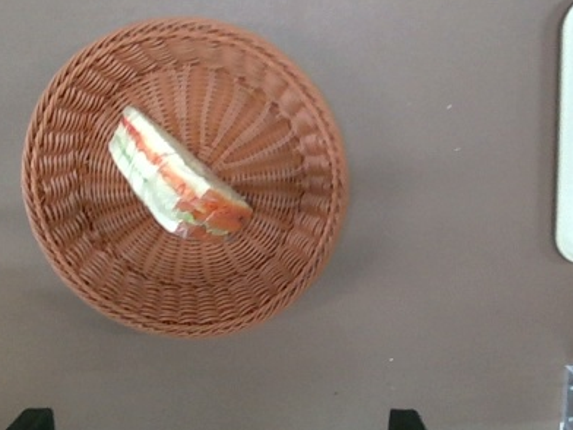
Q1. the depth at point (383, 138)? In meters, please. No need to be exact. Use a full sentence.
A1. From the viewpoint of this photo, point (383, 138) is 0.56 meters away.

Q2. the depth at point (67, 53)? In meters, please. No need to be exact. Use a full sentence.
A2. From the viewpoint of this photo, point (67, 53) is 0.53 meters away.

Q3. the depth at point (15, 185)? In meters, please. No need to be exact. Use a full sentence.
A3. From the viewpoint of this photo, point (15, 185) is 0.56 meters away.

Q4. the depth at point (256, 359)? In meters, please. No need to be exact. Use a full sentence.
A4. From the viewpoint of this photo, point (256, 359) is 0.62 meters away.

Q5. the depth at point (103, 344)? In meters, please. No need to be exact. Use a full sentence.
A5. From the viewpoint of this photo, point (103, 344) is 0.61 meters away.

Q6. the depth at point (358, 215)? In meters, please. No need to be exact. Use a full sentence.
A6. From the viewpoint of this photo, point (358, 215) is 0.58 meters away.

